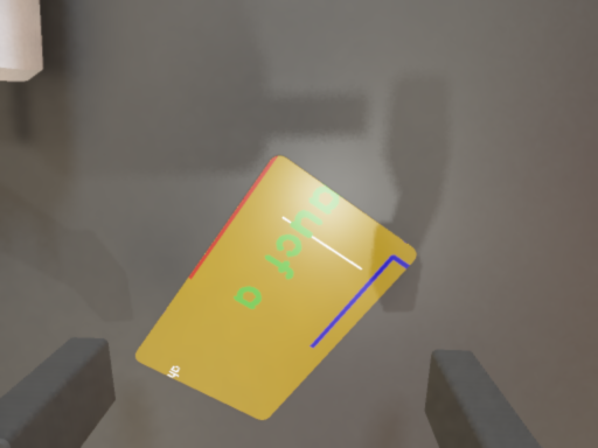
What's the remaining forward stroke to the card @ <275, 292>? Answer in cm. approx. 2.5 cm
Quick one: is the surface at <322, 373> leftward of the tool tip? no
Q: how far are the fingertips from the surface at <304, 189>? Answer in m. approx. 0.051 m
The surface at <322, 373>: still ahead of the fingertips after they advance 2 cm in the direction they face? yes
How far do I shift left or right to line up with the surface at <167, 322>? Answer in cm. 3.6 cm to the left
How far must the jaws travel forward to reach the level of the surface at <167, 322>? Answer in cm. approx. 2.4 cm
